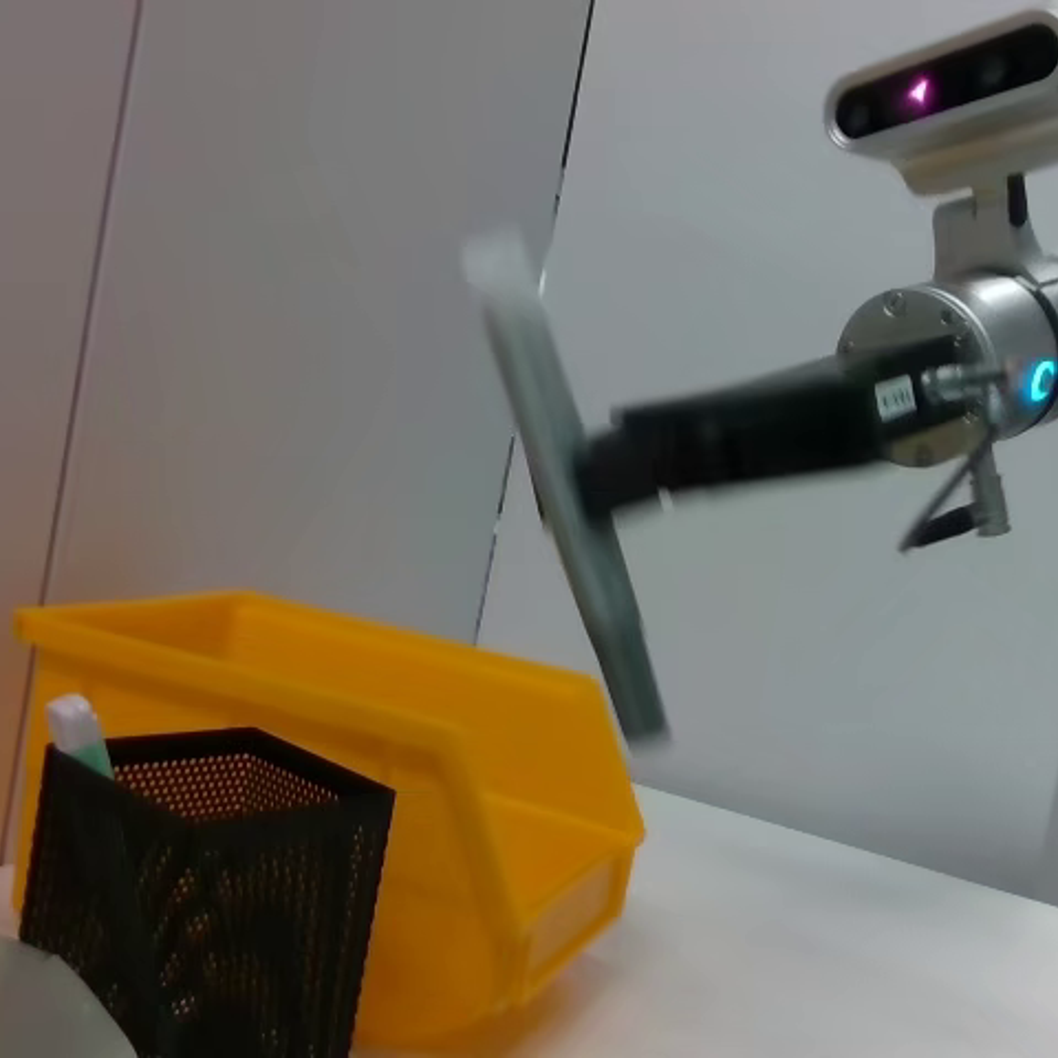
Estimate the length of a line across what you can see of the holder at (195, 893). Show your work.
Physical size ≈ 9.7 cm
Edge pixels: (29, 868), (374, 919)
Apparent size = √((374 - 29)² + (919 - 868)²) = 349 px
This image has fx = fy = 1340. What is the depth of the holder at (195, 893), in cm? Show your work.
Depth = focal length · physical size / apparent size = 1340 · 9.7 / 349 = 37.2 cm
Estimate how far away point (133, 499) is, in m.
0.60
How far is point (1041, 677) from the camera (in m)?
0.86
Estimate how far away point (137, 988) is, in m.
0.35
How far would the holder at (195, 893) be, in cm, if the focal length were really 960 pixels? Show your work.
Depth = focal length · physical size / apparent size = 960 · 9.7 / 349 = 26.7 cm
